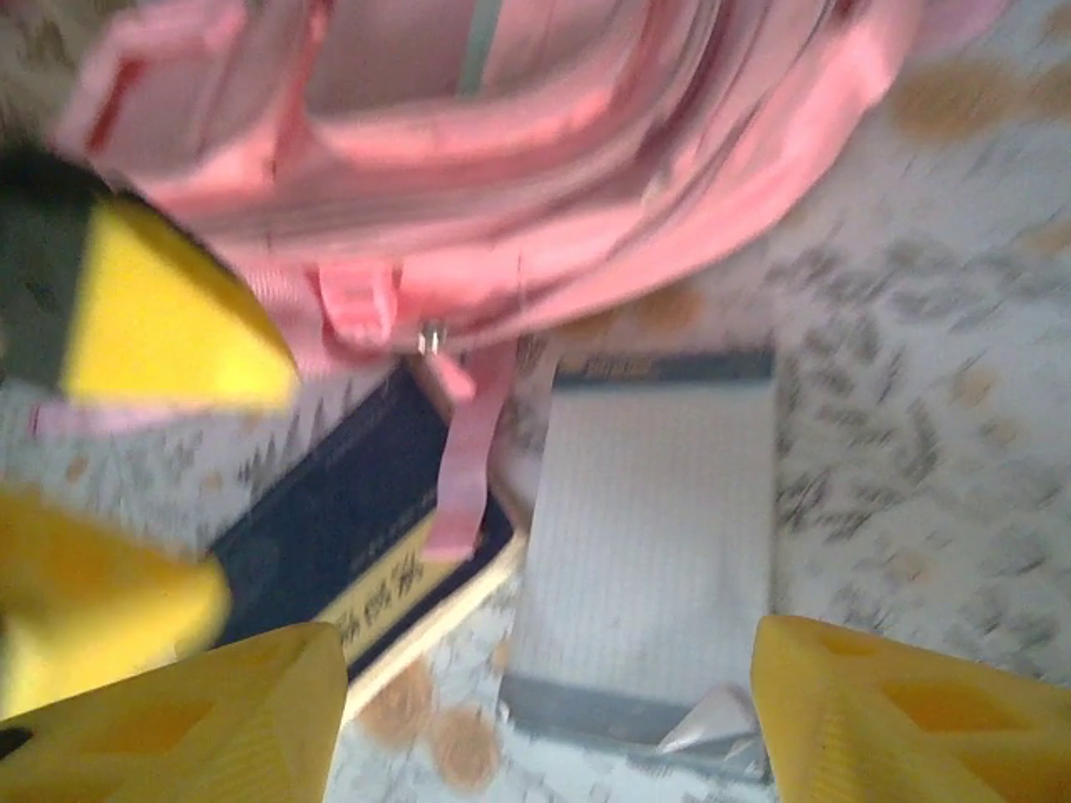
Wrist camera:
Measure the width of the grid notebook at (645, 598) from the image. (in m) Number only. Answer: 0.094
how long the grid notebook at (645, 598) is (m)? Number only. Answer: 0.148
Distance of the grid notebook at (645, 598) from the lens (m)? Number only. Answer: 0.241
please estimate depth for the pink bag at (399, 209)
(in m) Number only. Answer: 0.260
